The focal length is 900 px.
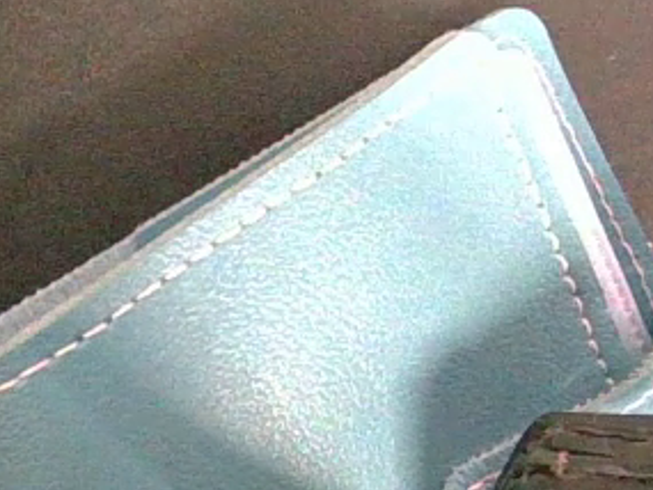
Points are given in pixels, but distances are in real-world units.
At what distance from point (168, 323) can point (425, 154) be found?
0.033m

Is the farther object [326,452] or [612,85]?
[612,85]

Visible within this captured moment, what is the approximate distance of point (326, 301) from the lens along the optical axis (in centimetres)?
9.5

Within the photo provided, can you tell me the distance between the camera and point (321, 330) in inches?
3.72

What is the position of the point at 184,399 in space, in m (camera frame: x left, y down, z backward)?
(0.014, 0.016, -0.089)

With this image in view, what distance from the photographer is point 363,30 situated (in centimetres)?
11.8

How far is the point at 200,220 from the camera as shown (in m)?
0.088

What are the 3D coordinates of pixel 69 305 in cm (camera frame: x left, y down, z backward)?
(2.5, 0.6, -8.4)

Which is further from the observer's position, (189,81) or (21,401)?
(189,81)

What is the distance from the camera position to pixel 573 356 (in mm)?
108

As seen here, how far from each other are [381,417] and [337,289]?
0.014m

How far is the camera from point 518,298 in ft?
0.345

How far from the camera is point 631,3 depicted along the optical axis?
0.138m

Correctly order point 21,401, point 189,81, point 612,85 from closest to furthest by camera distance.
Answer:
point 21,401 → point 189,81 → point 612,85

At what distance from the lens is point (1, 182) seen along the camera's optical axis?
0.096 meters

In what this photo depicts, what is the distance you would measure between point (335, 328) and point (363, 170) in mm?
16

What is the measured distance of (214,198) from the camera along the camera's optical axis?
0.091m

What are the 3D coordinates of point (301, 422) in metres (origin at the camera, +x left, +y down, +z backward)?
(0.003, 0.018, -0.093)

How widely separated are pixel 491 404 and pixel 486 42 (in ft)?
0.128

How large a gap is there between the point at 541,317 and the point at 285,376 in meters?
0.032

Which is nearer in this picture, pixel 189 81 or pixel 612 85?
pixel 189 81

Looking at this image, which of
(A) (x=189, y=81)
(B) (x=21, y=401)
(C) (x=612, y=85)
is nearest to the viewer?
(B) (x=21, y=401)
